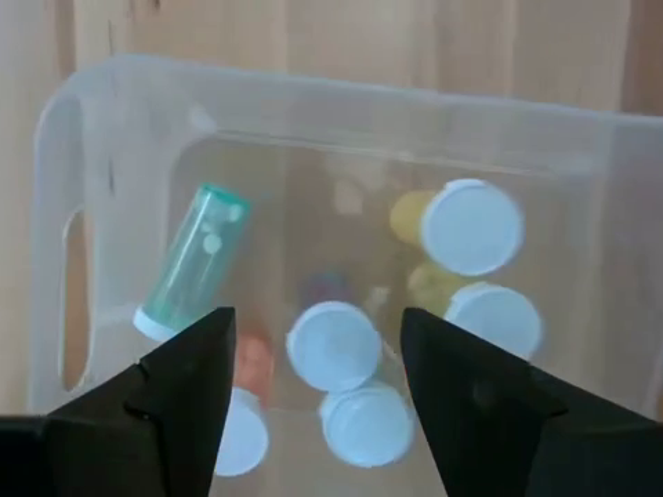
### Test: the white cap at column 471, row 220 width greater than 52 millimetres?
nope

### Looking at this photo, what's the depth of the white cap at column 471, row 220?
124 millimetres

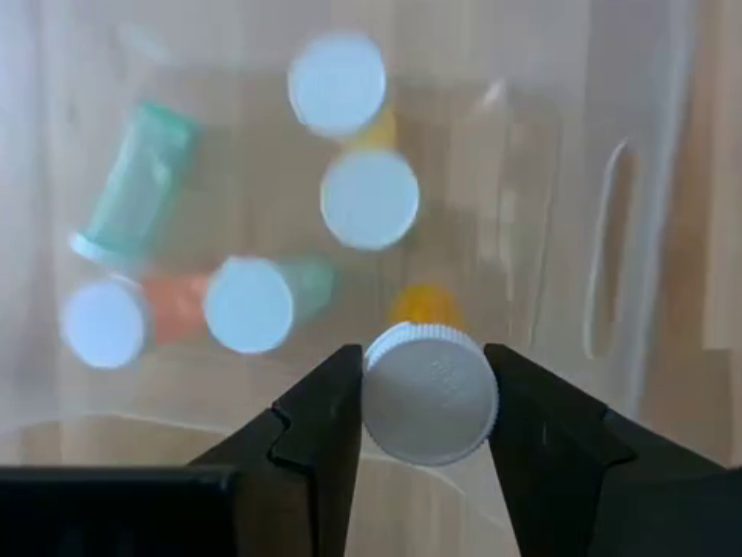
### Test: the round white ribbed cap at column 337, row 75 width greater than 60 millimetres?
nope

### Looking at this photo, what's the depth of the round white ribbed cap at column 337, row 75?
133 millimetres

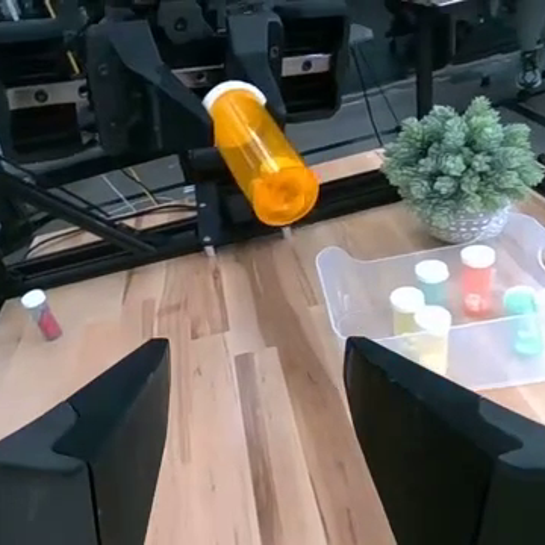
### Looking at this photo, what's the depth of the orange bottle at column 276, row 180?
158 millimetres

